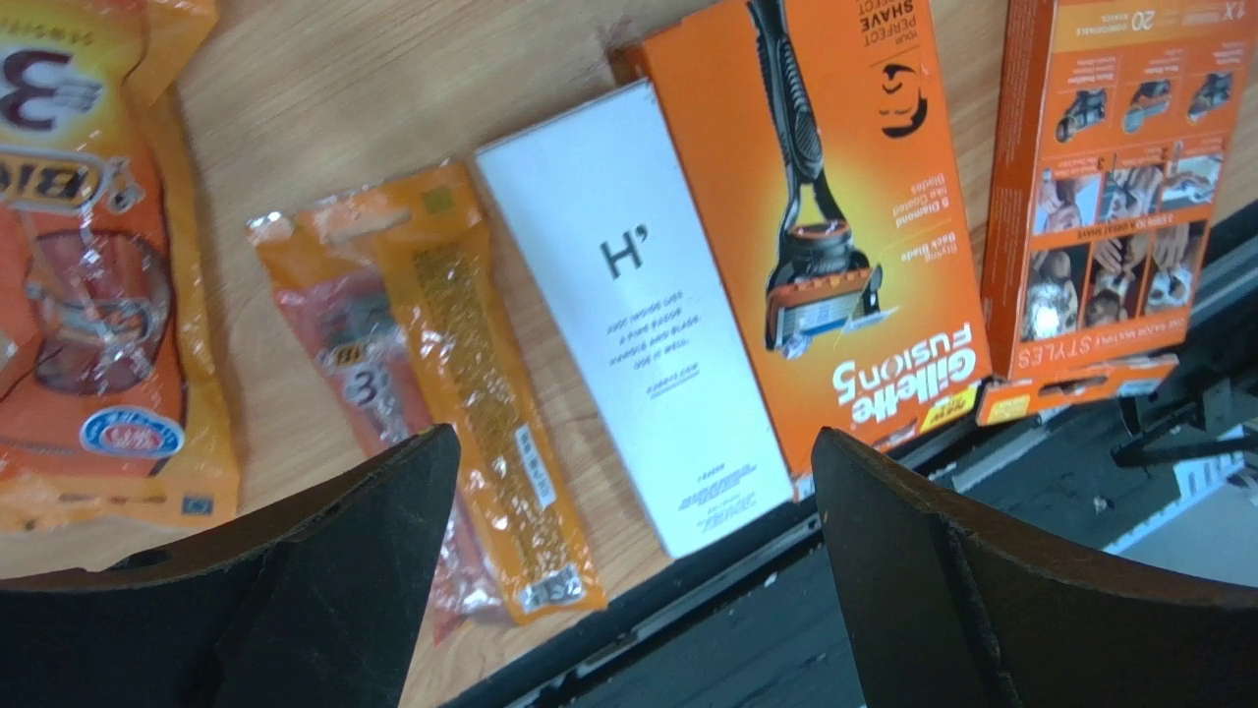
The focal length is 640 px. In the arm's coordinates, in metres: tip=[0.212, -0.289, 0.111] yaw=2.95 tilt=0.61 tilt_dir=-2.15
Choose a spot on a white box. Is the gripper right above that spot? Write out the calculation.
White box: pixel (635, 318)
Spot straight below the gripper: (584, 356)
Offset right in the image ≈ 0.018 m
Offset up in the image ≈ 0.012 m
Image right, in the arm's axes = (cos(yaw), sin(yaw)) = (cos(2.95), sin(2.95)) = (-0.982, 0.190)
Image up, in the arm's axes = (-sin(yaw), cos(yaw)) = (-0.190, -0.982)
Move = offset right × image right + offset up × image up = 0.018 × (-0.982, 0.190) + 0.012 × (-0.190, -0.982) = (-0.020, -0.008) m
New position = tip + move = (0.212, -0.289) + (-0.020, -0.008) = (0.192, -0.297) m
Length of the move = √((-0.020)² + (-0.008)²) = 0.022 m
Lined up (within 0.02 m)? 0.022 ≥ 0.02, so no
